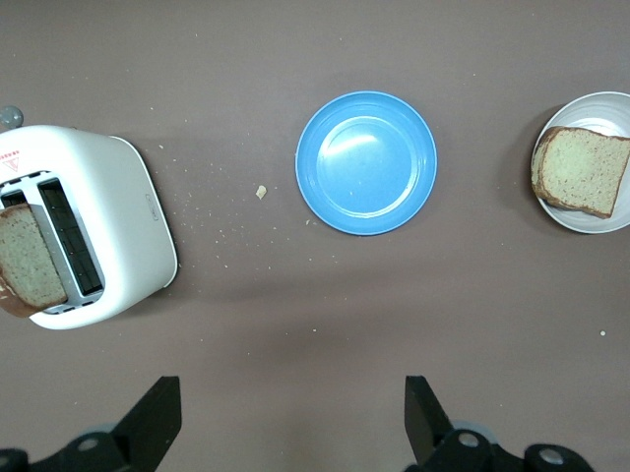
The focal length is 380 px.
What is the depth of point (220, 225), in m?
0.56
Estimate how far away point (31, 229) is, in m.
0.40
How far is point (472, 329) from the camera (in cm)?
59.0
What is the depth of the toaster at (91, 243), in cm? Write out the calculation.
Actual size: about 21.0 cm
Opposite edges: (60, 127), (111, 316)
Size in pixels = sqrt((111 - 60)^2 + (316 - 127)^2) = 196 px
Distance = focal length * actual size / size in pixels = 380 * 21.0 / 196 = 40.7 cm
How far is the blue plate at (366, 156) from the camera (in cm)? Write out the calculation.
Actual size: about 19.8 cm
Opposite edges: (366, 91), (366, 234)
Size in pixels = 234 - 91 = 143 px
Distance = focal length * actual size / size in pixels = 380 * 19.8 / 143 = 52.6 cm
